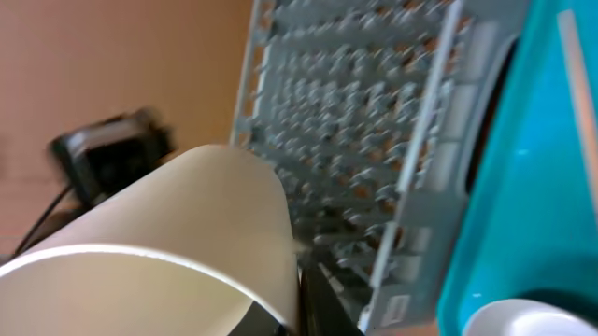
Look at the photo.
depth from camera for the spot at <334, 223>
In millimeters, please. Approximately 467 mm.
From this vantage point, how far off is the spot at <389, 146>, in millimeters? Roughly 403 mm from the viewpoint.
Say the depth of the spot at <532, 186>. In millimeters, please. Depth: 268 mm.
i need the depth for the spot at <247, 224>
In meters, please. About 0.081 m.
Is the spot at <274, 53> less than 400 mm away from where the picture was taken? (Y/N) N
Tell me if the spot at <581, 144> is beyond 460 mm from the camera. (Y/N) N
